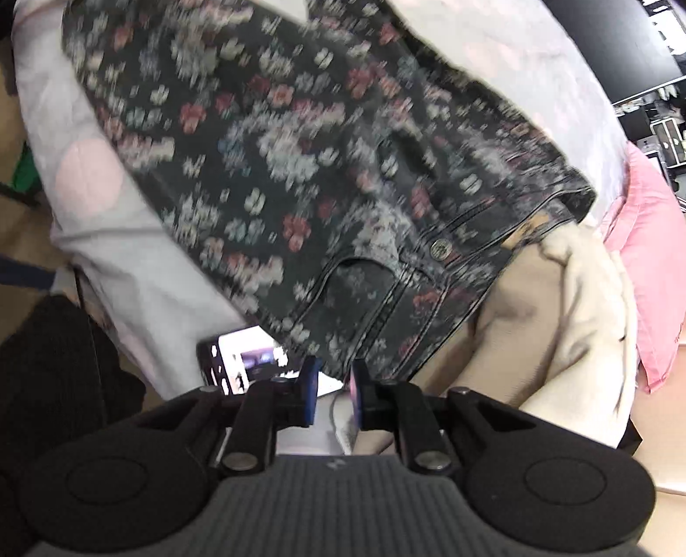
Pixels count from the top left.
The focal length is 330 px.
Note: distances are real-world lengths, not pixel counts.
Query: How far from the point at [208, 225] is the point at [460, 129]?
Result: 31.0 cm
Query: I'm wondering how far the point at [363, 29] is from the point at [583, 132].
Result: 68.5 cm
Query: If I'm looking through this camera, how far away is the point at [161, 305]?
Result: 22.5 cm
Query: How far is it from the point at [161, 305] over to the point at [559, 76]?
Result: 104.5 cm
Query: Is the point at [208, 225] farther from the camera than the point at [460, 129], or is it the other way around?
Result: the point at [460, 129]
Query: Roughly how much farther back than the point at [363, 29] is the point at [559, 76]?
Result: 32.3 cm
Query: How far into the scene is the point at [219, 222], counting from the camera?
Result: 25.1 cm
